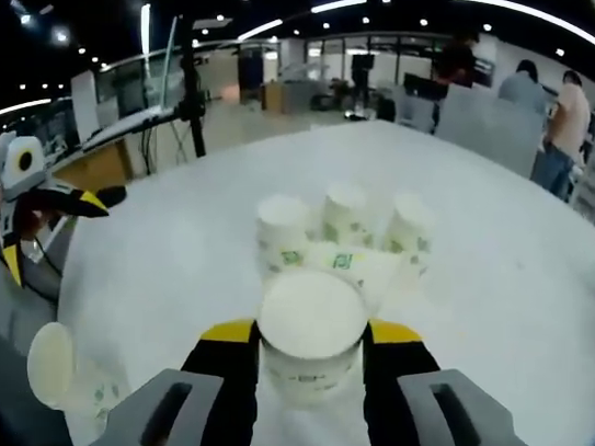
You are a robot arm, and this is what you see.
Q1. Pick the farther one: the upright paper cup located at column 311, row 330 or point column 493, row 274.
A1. point column 493, row 274

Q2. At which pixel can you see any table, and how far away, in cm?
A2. column 167, row 250, 29.7 cm

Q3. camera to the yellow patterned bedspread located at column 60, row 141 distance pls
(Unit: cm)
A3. yellow patterned bedspread not visible

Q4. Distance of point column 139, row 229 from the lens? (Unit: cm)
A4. 33.8 cm

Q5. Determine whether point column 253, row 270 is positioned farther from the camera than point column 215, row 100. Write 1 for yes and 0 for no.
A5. 0

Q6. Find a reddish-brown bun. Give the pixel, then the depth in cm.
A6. reddish-brown bun not visible

